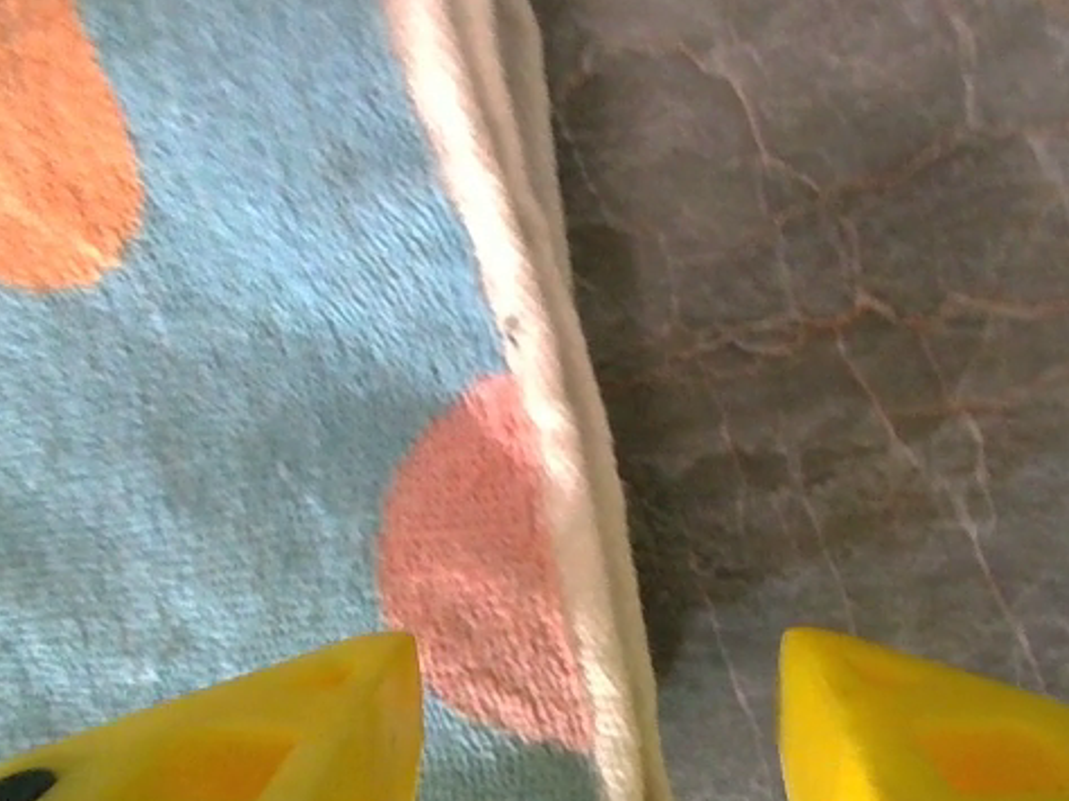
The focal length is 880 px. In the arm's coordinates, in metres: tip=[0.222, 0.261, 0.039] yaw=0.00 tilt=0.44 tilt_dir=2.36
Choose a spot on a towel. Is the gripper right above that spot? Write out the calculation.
Towel: pixel (233, 391)
Where the gripper would land: (616, 644)
Offset right in the image ≈ -0.054 m
Offset up in the image ≈ 0.025 m
Image right, in the arm's axes = (cos(yaw), sin(yaw)) = (cos(0.00), sin(0.00)) = (1.000, 0.000)
Image up, in the arm's axes = (-sin(yaw), cos(yaw)) = (0.000, 1.000)
Move = offset right · image right + offset up · image up = -0.054 · (1.000, 0.000) + 0.025 · (0.000, 1.000) = (-0.054, 0.025) m
New position = tip + move = (0.222, 0.261) + (-0.054, 0.025) = (0.168, 0.286) m
Distance to move = √((-0.054)² + 0.025²) = 0.060 m
Lined up (within 0.02 m)? 0.060 ≥ 0.02, so no
